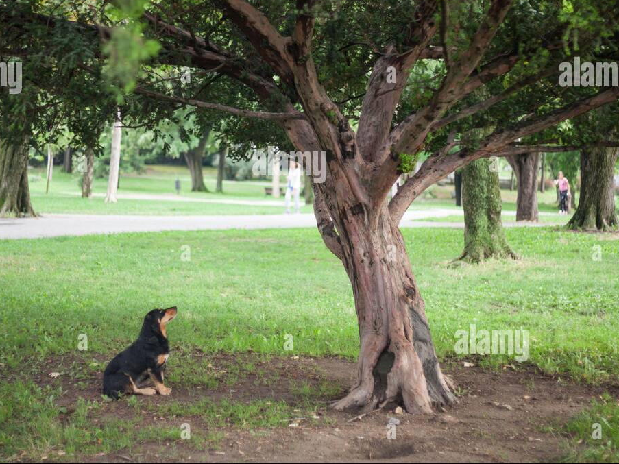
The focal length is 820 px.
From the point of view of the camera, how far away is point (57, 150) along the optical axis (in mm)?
40074

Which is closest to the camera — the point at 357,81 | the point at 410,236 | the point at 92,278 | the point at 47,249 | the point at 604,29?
the point at 604,29

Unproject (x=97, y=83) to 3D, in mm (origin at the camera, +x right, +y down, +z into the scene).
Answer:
(-1821, -1278, 7003)

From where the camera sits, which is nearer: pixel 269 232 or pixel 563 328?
pixel 563 328

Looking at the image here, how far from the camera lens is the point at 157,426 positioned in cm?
680

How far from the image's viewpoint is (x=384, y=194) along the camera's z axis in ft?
24.7

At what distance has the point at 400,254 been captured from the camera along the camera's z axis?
786 cm

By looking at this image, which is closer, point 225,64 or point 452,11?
point 452,11

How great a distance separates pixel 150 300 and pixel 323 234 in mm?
5248

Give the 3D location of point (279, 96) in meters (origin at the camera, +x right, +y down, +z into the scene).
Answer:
(-0.28, -1.27, 7.71)

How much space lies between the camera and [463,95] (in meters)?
7.02

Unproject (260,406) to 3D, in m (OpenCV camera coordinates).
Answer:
(-0.45, 1.57, 7.50)

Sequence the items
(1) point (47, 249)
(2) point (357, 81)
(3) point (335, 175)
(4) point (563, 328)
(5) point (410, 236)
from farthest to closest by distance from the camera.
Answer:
(5) point (410, 236) → (1) point (47, 249) → (4) point (563, 328) → (2) point (357, 81) → (3) point (335, 175)

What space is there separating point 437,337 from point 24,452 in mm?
5856

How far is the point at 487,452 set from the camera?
254 inches

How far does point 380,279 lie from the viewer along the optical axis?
25.1ft

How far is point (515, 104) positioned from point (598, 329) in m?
4.37

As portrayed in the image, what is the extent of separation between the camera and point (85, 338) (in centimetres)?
965

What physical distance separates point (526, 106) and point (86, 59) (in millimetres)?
4395

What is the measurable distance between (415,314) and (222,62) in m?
3.05

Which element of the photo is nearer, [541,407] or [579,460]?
[579,460]

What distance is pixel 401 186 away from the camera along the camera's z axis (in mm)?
8286

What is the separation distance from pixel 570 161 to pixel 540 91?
33.0 meters
